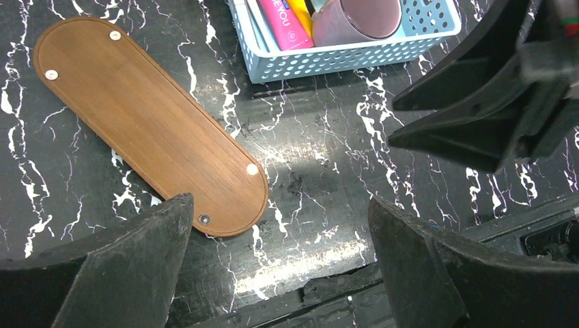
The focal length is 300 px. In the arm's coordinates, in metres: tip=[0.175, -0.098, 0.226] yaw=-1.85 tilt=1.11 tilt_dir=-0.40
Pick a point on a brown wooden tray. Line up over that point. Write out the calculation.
Brown wooden tray: at (113, 85)
Going straight down, the gripper lands at: (238, 218)
Gap right in the image ≈ -0.143 m
Gap up in the image ≈ 0.141 m
Image right, in the arm's axes = (cos(yaw), sin(yaw)) = (cos(-1.85), sin(-1.85)) = (-0.276, -0.961)
Image up, in the arm's axes = (-sin(yaw), cos(yaw)) = (0.961, -0.276)
Move = gap right × image right + gap up × image up = -0.143 × (-0.276, -0.961) + 0.141 × (0.961, -0.276) = (0.175, 0.099) m
New position = tip + move = (0.175, -0.098) + (0.175, 0.099) = (0.350, 0.001) m
Distance to move = √(0.175² + 0.099²) = 0.201 m
Lined up before the move (within 0.02 m)? 0.201 ≥ 0.02, so no
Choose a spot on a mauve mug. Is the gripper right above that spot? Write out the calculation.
Mauve mug: at (350, 20)
Going straight down, the gripper lands at: (238, 218)
Gap right in the image ≈ 0.111 m
Gap up in the image ≈ 0.222 m
Image right, in the arm's axes = (cos(yaw), sin(yaw)) = (cos(-1.85), sin(-1.85)) = (-0.276, -0.961)
Image up, in the arm's axes = (-sin(yaw), cos(yaw)) = (0.961, -0.276)
Move = gap right × image right + gap up × image up = 0.111 × (-0.276, -0.961) + 0.222 × (0.961, -0.276) = (0.183, -0.168) m
New position = tip + move = (0.175, -0.098) + (0.183, -0.168) = (0.358, -0.266) m
Distance to move = √(0.183² + (-0.168)²) = 0.248 m
Lined up (within 0.02 m)? 0.248 ≥ 0.02, so no
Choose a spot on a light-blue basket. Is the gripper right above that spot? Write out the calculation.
Light-blue basket: at (431, 20)
Going straight down, the gripper lands at: (238, 218)
Gap right in the image ≈ 0.259 m
Gap up in the image ≈ 0.283 m
Image right, in the arm's axes = (cos(yaw), sin(yaw)) = (cos(-1.85), sin(-1.85)) = (-0.276, -0.961)
Image up, in the arm's axes = (-sin(yaw), cos(yaw)) = (0.961, -0.276)
Move = gap right × image right + gap up × image up = 0.259 × (-0.276, -0.961) + 0.283 × (0.961, -0.276) = (0.200, -0.327) m
New position = tip + move = (0.175, -0.098) + (0.200, -0.327) = (0.375, -0.425) m
Distance to move = √(0.200² + (-0.327)²) = 0.383 m
Lined up (within 0.02 m)? 0.383 ≥ 0.02, so no
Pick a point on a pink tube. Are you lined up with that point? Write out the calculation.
Pink tube: at (292, 37)
Going straight down, the gripper lands at: (238, 218)
Gap right in the image ≈ 0.064 m
Gap up in the image ≈ 0.246 m
Image right, in the arm's axes = (cos(yaw), sin(yaw)) = (cos(-1.85), sin(-1.85)) = (-0.276, -0.961)
Image up, in the arm's axes = (-sin(yaw), cos(yaw)) = (0.961, -0.276)
Move = gap right × image right + gap up × image up = 0.064 × (-0.276, -0.961) + 0.246 × (0.961, -0.276) = (0.219, -0.129) m
New position = tip + move = (0.175, -0.098) + (0.219, -0.129) = (0.394, -0.227) m
Distance to move = √(0.219² + (-0.129)²) = 0.254 m
Lined up (within 0.02 m)? 0.254 ≥ 0.02, so no
